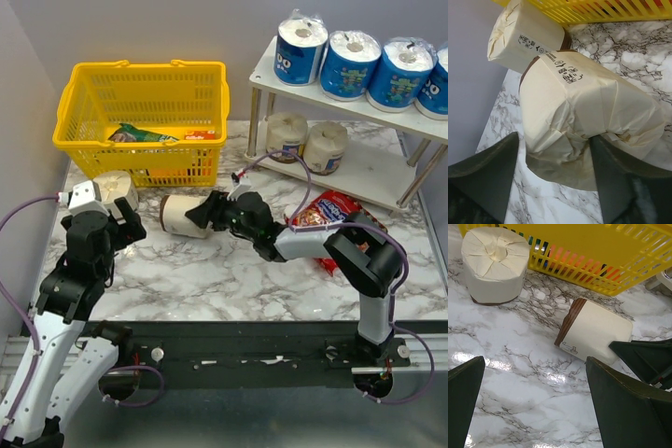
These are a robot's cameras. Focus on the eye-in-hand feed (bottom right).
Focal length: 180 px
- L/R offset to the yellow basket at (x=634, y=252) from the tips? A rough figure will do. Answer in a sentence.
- Measured left/right from the fingertips, the yellow basket at (x=634, y=252) sits 6 inches to the right.
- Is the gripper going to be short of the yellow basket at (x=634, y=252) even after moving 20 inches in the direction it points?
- No.
